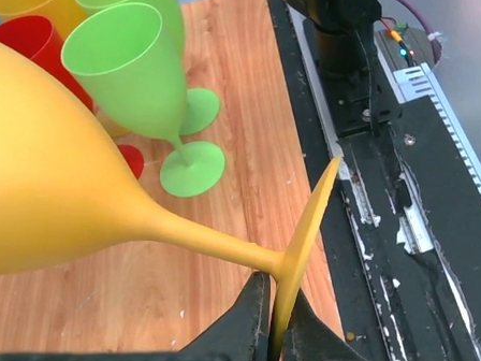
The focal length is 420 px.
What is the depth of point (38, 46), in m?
0.371
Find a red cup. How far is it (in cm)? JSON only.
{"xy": [31, 35], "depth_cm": 36.6}
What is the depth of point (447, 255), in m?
0.353
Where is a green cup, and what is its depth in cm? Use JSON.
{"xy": [119, 53], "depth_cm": 35.4}
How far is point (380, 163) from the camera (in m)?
0.414
